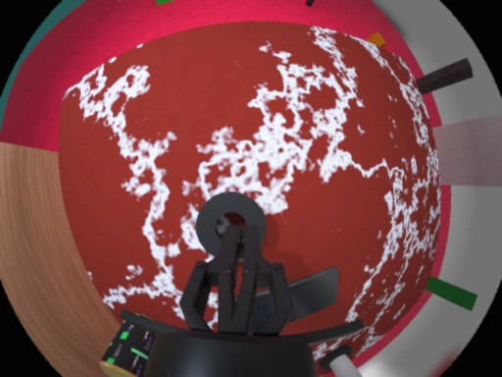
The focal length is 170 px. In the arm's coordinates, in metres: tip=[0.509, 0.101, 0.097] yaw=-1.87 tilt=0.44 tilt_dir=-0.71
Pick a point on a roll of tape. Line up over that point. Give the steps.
Roll of tape: pixel (225, 206)
Spot straight below the gripper: (238, 220)
Error right in the image ≈ -0.013 m
Error up in the image ≈ 0.019 m
Image right, in the arm's axes = (cos(yaw), sin(yaw)) = (cos(-1.87), sin(-1.87)) = (-0.295, -0.956)
Image up, in the arm's axes = (-sin(yaw), cos(yaw)) = (0.956, -0.295)
Move = error right × image right + error up × image up = -0.013 × (-0.295, -0.956) + 0.019 × (0.956, -0.295) = (0.022, 0.007) m
Goal = tip + move = (0.509, 0.101) + (0.022, 0.007) = (0.531, 0.108) m
Distance to move = √(0.022² + 0.007²) = 0.023 m
Lined up already (within 0.02 m)? 0.023 ≥ 0.02, so no
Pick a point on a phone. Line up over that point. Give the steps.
Phone: pixel (303, 295)
Spot straight below the gripper: (238, 220)
Error right in the image ≈ 0.084 m
Error up in the image ≈ -0.111 m
Image right, in the arm's axes = (cos(yaw), sin(yaw)) = (cos(-1.87), sin(-1.87)) = (-0.295, -0.956)
Image up, in the arm's axes = (-sin(yaw), cos(yaw)) = (0.956, -0.295)
Move = error right × image right + error up × image up = 0.084 × (-0.295, -0.956) + (-0.111) × (0.956, -0.295) = (-0.131, -0.048) m
Goal = tip + move = (0.509, 0.101) + (-0.131, -0.048) = (0.378, 0.053) m
Distance to move = √((-0.131)² + (-0.048)²) = 0.140 m
Lined up already (within 0.02 m)? 0.140 ≥ 0.02, so no
